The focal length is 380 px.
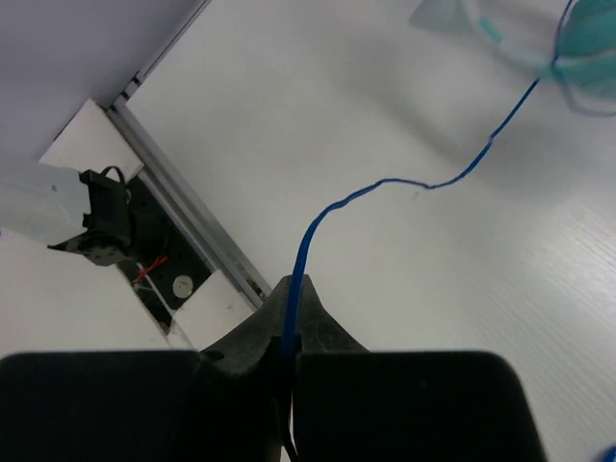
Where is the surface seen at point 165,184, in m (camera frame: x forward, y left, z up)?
(0.525, 0.201, 0.069)

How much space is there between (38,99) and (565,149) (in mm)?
700

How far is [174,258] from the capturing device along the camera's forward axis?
494 mm

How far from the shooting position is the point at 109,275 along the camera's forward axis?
535 mm

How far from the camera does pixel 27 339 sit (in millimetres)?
573

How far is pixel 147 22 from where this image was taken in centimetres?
59.0

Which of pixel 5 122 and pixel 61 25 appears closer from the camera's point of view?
pixel 61 25

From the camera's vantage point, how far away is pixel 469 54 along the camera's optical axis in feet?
1.333

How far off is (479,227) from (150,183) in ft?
1.402

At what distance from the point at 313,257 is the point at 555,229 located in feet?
0.790

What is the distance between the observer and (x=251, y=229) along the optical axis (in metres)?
0.464

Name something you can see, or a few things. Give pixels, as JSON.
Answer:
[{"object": "blue cable", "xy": [300, 262]}]

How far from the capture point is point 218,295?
1.526 ft

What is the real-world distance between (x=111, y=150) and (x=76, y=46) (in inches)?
6.18

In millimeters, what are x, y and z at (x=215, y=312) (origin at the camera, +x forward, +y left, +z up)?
(462, 115, -95)

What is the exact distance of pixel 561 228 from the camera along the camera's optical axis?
34.8 centimetres

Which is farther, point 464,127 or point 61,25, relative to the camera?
point 61,25

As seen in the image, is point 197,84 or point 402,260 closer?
point 402,260
